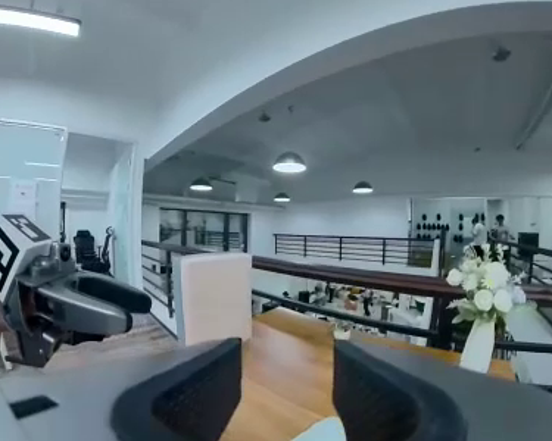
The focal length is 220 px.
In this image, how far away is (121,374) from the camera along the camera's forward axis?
2.25 inches

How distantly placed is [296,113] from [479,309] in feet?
13.10

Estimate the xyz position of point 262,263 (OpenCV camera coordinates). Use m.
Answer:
(-0.080, 0.257, 1.302)

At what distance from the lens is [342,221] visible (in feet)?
20.11

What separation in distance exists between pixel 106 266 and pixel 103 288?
4631 mm

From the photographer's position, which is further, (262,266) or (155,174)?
(155,174)

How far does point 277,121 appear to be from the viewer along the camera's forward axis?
3949mm

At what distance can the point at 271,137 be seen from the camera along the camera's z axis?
176.42 inches

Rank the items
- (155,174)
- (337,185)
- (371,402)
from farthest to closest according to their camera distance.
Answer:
(337,185), (155,174), (371,402)

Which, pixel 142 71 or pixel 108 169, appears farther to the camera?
pixel 108 169

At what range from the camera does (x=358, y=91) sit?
301.6 centimetres

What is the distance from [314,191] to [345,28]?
5.26m

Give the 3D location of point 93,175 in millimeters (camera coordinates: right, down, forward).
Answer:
(-3469, -875, 3589)

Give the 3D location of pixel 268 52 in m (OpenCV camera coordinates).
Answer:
(-0.062, -1.123, 1.294)

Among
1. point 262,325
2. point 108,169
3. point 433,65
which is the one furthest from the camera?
point 108,169

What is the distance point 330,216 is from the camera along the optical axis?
6.36m

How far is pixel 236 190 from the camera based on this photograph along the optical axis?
5668mm

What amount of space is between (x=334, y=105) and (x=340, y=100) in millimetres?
153

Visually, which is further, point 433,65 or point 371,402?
point 433,65

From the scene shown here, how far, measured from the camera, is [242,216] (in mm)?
6183

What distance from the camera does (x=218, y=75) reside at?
1.70 m

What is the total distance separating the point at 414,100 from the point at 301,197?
12.628 ft

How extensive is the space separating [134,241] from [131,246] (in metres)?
0.07
